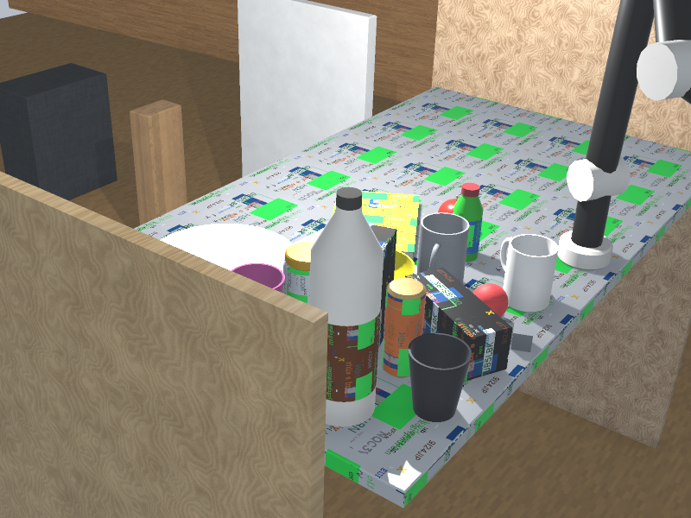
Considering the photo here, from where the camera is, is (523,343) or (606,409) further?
(606,409)

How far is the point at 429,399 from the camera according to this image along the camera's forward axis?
1153 mm

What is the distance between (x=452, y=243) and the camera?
55.13 inches

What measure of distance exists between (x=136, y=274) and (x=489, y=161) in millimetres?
1190

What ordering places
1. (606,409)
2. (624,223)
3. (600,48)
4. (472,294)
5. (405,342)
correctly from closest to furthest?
(405,342) → (472,294) → (624,223) → (600,48) → (606,409)

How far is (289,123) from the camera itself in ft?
9.219

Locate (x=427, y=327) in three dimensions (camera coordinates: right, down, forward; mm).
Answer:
(119, 100, 1324)

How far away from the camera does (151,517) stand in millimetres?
1050

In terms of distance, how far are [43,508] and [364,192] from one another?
2.680 ft

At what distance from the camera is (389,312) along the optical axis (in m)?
1.209

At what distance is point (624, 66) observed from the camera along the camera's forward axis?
1366 millimetres

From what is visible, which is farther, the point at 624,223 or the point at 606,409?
the point at 606,409

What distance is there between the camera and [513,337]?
1314 mm

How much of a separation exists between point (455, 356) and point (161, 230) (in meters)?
0.659

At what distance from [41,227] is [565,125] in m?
1.472

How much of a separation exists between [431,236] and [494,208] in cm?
36.8

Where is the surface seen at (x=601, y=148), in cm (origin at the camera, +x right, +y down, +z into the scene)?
(40.7, -17.7, 144.1)

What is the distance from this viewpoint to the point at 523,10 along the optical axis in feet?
6.965

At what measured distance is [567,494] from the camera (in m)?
2.217

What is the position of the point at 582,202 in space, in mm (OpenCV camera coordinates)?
(393, -94, 1503)

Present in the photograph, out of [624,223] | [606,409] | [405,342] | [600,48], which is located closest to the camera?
[405,342]

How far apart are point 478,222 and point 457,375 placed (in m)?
0.442

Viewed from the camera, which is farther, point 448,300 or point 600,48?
point 600,48
